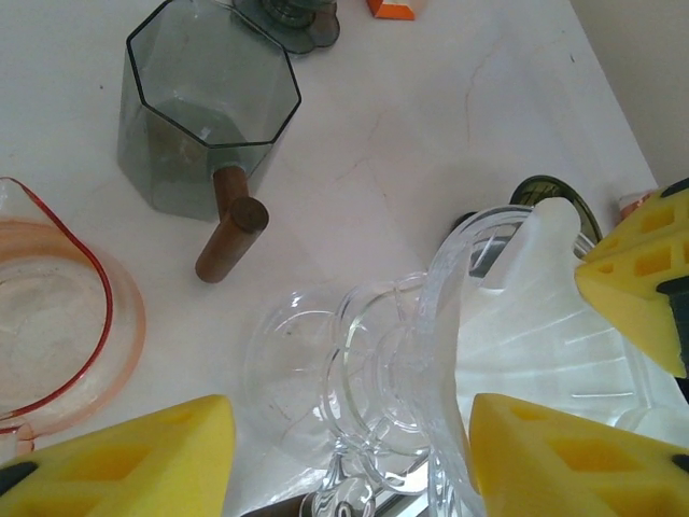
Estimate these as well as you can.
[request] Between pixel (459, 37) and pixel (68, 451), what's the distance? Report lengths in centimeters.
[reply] 50.4
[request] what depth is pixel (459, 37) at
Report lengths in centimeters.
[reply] 45.7
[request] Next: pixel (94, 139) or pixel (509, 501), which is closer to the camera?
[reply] pixel (509, 501)
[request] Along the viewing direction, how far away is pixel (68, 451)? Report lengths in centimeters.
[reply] 6.7
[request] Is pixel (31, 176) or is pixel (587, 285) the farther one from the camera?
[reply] pixel (31, 176)
